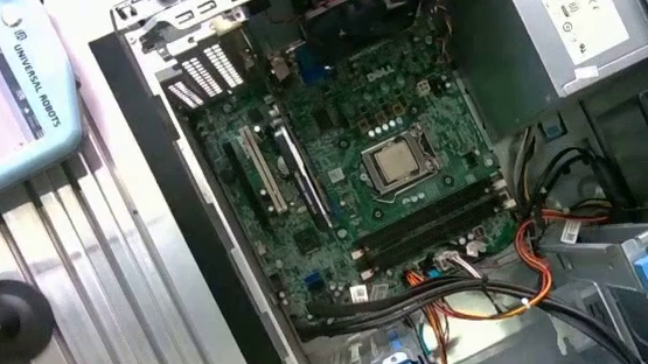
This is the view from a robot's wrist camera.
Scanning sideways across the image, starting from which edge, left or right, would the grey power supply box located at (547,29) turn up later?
Left

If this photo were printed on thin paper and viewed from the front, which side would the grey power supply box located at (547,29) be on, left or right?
Right

